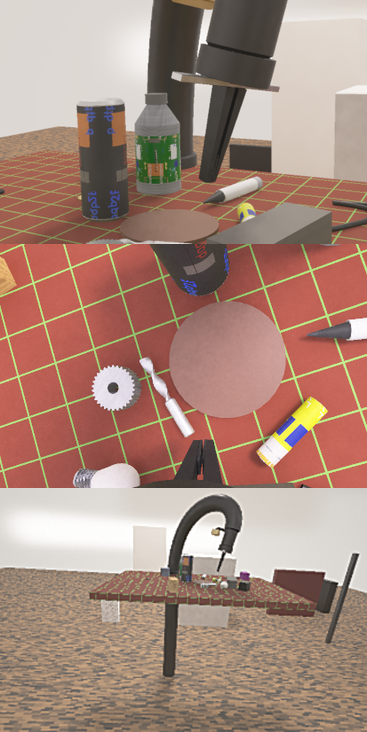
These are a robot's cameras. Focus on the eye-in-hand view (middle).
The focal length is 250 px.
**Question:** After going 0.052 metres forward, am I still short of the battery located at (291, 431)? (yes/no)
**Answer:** No.

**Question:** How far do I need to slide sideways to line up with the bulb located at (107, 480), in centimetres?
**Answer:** 8.0 centimetres left.

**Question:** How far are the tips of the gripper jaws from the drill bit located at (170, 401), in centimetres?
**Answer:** Around 7.3 centimetres.

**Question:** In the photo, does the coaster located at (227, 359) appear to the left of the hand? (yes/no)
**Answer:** No.

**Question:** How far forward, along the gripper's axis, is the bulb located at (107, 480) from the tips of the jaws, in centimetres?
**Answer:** Around 3.4 centimetres.

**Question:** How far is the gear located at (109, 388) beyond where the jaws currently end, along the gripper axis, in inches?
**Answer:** Around 2.8 inches.

